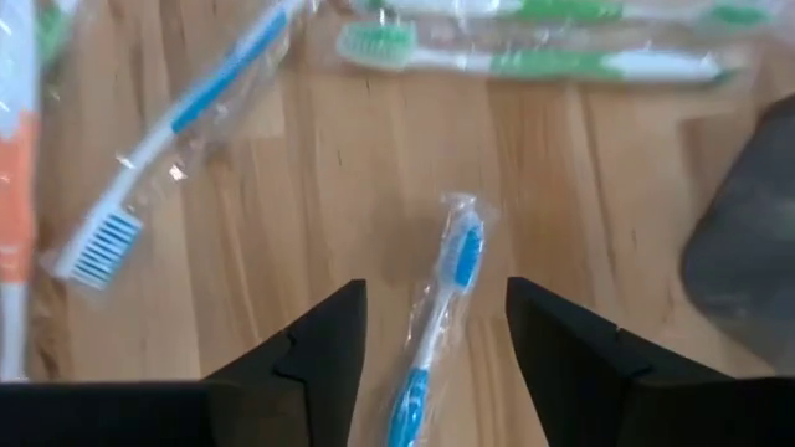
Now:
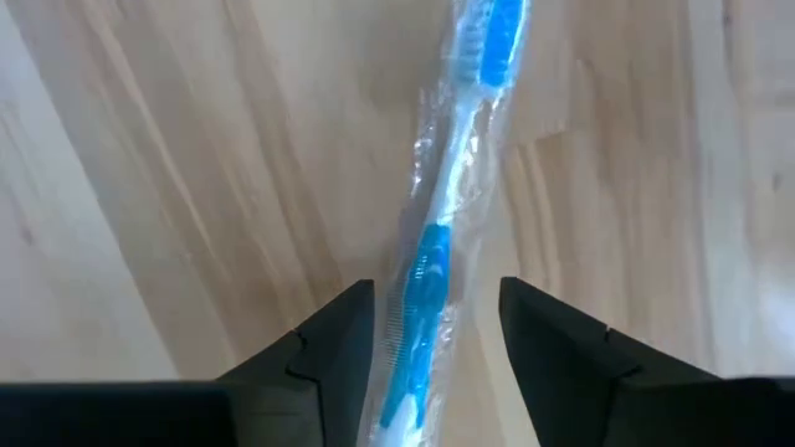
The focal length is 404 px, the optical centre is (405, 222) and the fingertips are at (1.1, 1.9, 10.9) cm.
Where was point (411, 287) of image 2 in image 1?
[397, 414]
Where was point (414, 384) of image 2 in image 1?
out of view
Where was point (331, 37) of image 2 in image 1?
[365, 245]
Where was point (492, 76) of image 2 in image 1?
[461, 280]
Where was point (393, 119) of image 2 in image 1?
[398, 295]
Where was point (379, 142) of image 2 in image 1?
[387, 309]
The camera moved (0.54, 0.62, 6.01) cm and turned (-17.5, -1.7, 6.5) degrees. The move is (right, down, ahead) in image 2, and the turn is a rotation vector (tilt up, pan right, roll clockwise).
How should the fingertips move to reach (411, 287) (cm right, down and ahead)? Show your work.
Same point in image 1: (397, 414)
Lens distortion: small
Corrected for the turn = (397, 414) rotated by (17.5, 1.7, -6.5) degrees = (422, 278)
Parallax in x = 422 - 411 = 11 px
Pixels from centre = 422 - 405 = 17 px
Depth = (focal length * move right - pixels from centre * move ahead) / parallax = (404 * 0.54 - 17 * 6.01) / 11 = (218.16 - 102.17) / 11 = 115.99 / 11 = 10.5 cm
Right of the camera = (x - centre x) * depth / focal length = (411 - 405) * 10.5 / 404 = 0.2 cm
Down from the camera = (y - centre y) * depth / focal length = (287 - 222) * 10.5 / 404 = 1.7 cm
From the fingertips = (right, down, depth) - fingertips = (0.2, 1.7, 10.5) - (1.1, 1.9, 10.9) = (-0.9, -0.2, -0.4) cm
Would closing now pinch that exact spot? yes
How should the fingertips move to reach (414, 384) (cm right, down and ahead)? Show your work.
Same point in image 1: out of view, so can't triangulate
Estimated depth ≈ 11.2 cm
Right of the camera = (x - centre x) * depth / focal length = (414 - 405) * 11.2 / 404 = 0.2 cm
Down from the camera = (y - centre y) * depth / focal length = (384 - 222) * 11.2 / 404 = 4.5 cm
From the fingertips = (right, down, depth) - fingertips = (0.2, 4.5, 11.2) - (1.1, 1.9, 10.9) = (-0.9, 2.6, 0.3) cm
Would closing now pinch that exact spot? no
